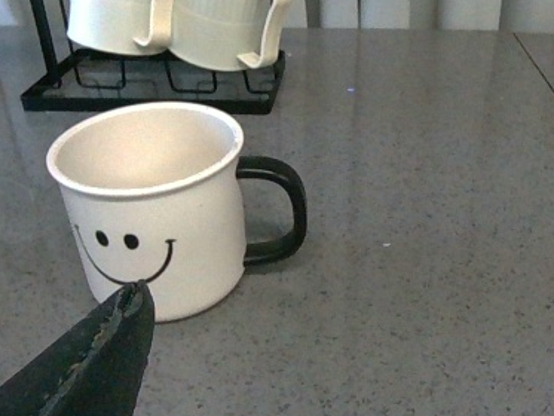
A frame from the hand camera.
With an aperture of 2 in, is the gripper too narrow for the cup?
Yes

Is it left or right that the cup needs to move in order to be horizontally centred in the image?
Right

